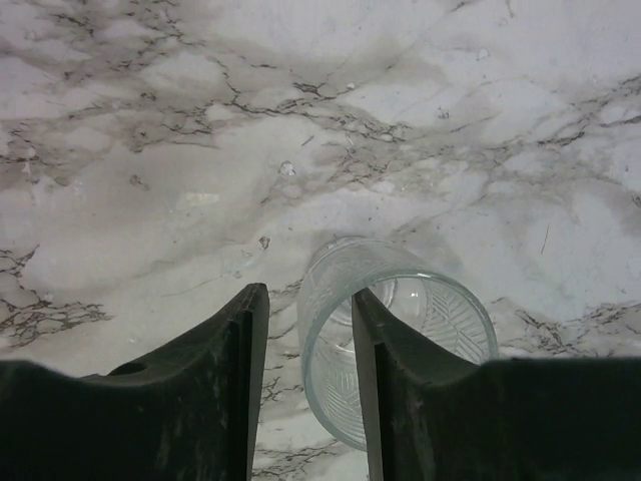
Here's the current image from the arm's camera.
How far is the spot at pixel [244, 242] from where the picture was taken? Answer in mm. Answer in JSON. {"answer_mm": 235}
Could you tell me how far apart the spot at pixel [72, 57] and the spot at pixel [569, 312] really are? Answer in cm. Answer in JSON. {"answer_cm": 33.9}
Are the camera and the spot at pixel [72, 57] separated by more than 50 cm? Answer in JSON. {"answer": false}
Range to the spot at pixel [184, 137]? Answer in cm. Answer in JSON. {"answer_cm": 22.3}
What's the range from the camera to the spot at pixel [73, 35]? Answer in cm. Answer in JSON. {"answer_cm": 21.1}
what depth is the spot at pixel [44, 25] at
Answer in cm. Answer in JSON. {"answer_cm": 20.9}
